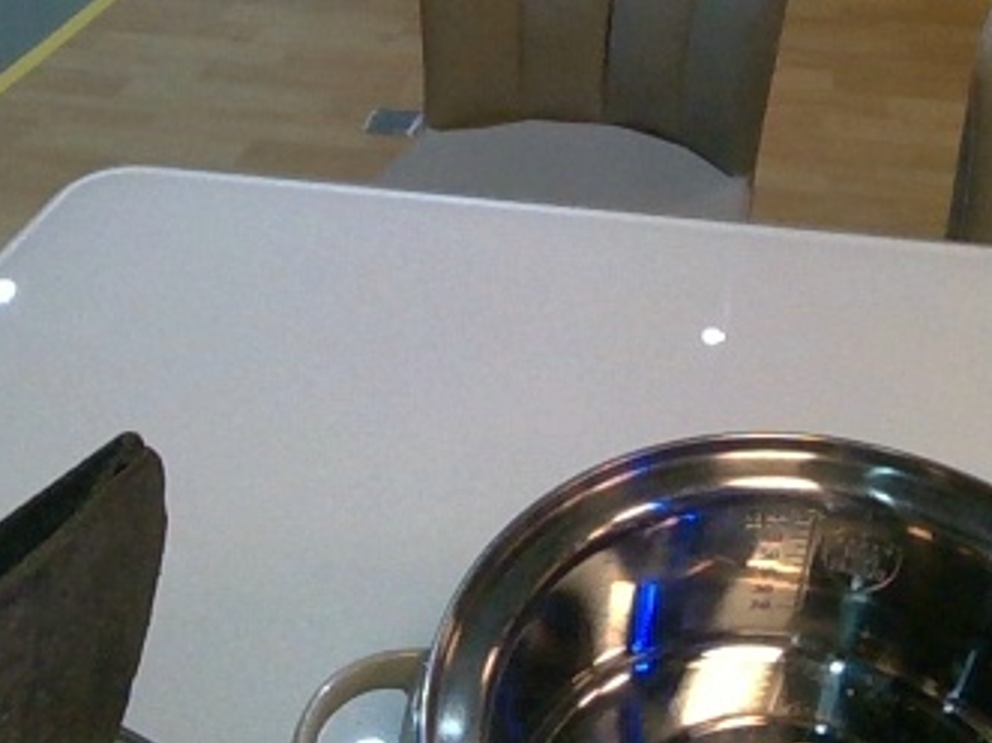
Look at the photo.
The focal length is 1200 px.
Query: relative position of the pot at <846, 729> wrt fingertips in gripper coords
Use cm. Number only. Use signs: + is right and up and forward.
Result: [10.2, -30.2, 20.8]
